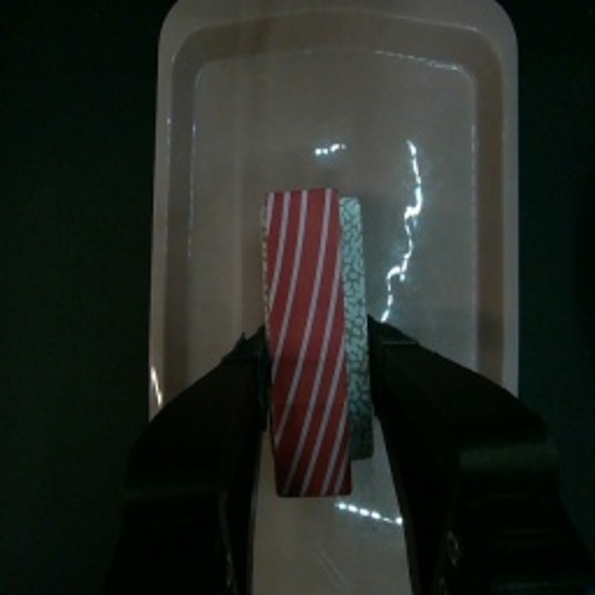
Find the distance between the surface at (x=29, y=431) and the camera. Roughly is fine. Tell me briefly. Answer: 169 millimeters or so.
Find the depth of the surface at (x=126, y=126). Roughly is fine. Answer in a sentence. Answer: It's about 176 millimeters away.
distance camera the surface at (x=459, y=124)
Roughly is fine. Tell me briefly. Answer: Depth: 170 millimeters.
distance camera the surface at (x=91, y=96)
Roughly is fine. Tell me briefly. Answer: Roughly 177 millimeters from the viewpoint.
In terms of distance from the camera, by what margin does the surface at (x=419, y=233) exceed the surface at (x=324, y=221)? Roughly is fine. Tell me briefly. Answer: Roughly 51 millimeters.
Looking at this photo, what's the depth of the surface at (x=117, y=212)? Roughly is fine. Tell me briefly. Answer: Close to 174 millimeters.
